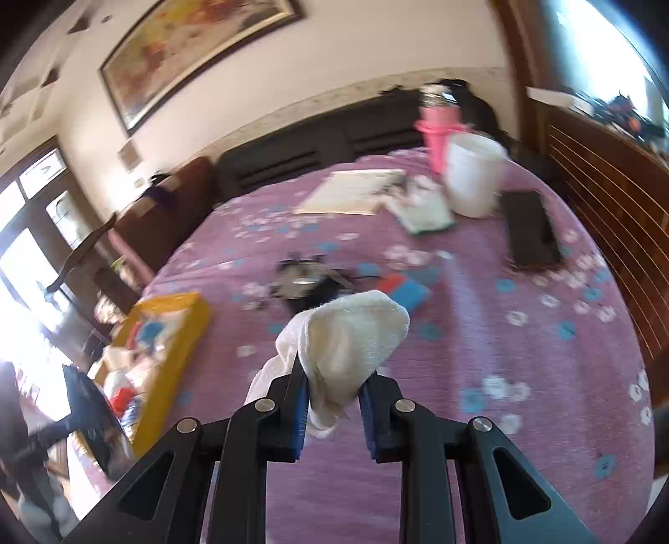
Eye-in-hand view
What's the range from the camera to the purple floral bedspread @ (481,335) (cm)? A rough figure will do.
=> I'd say 21 centimeters.
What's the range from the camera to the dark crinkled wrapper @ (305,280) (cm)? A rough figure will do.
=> I'd say 28 centimeters.
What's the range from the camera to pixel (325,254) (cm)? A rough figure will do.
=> I'd say 39 centimeters.
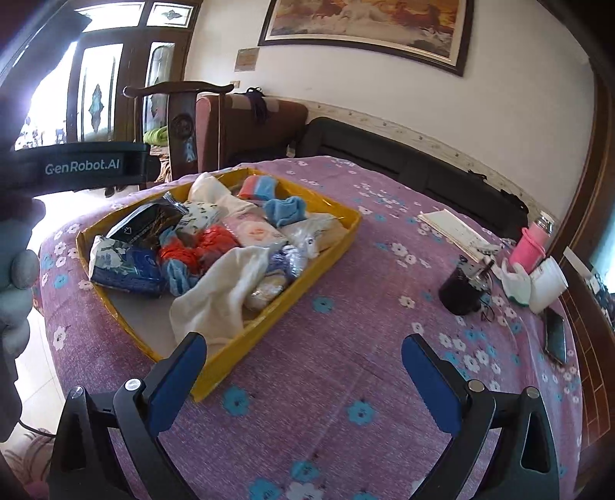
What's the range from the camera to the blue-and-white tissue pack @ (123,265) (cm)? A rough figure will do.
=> I'd say 16 centimeters.
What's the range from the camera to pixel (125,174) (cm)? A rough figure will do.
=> I'd say 9 centimeters.
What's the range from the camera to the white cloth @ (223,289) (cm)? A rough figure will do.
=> I'd say 19 centimeters.
